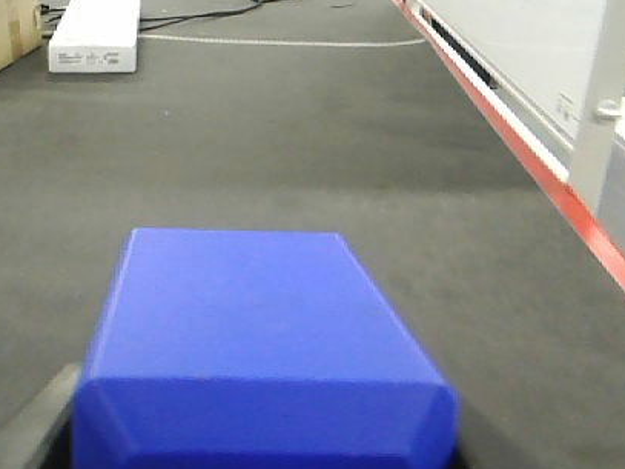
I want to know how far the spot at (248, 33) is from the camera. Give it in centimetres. 156.2cm
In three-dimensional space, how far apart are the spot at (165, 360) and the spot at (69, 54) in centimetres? 121.4cm
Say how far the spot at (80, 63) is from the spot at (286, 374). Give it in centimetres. 122.0cm
